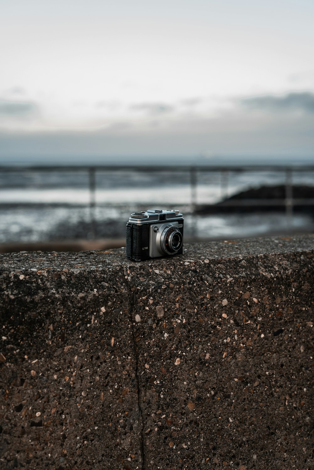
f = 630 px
### How wide does the hand have to open to take the black and silver camera at pixel x=154, y=234? (Unit: cm)
11.5 centimetres

### Is the camera lens at pixel x=170, y=240's width under 3.8 centimetres? Return a boolean.
False

### Report the depth value at the camera top plate at pixel x=154, y=216. (Unit: cm)
121.0 centimetres

### From the camera lens at pixel x=170, y=240, how far is the black and silver camera at pixel x=154, y=234? (Unit: cm)
3.4 centimetres

